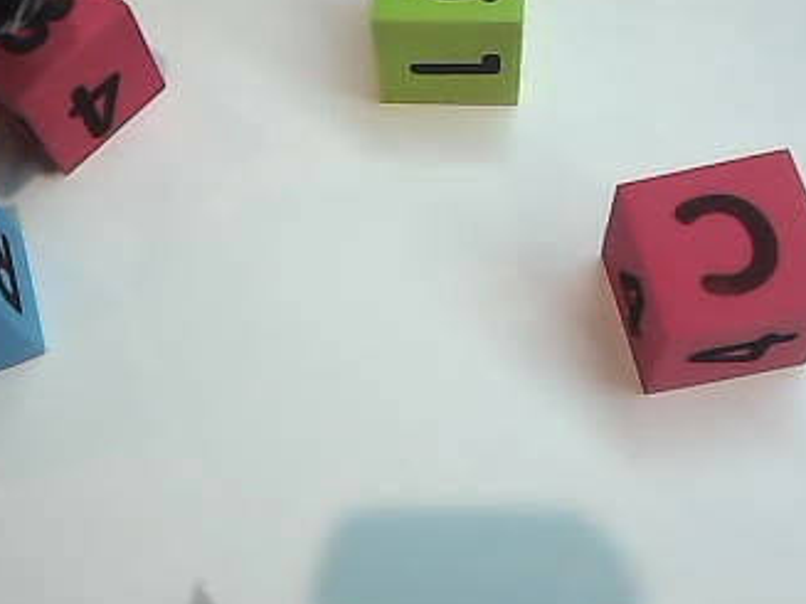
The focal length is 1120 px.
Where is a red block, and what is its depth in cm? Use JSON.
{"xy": [728, 289], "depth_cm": 31.1}
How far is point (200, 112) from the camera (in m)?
0.416
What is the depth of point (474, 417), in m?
0.355
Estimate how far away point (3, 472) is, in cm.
36.5
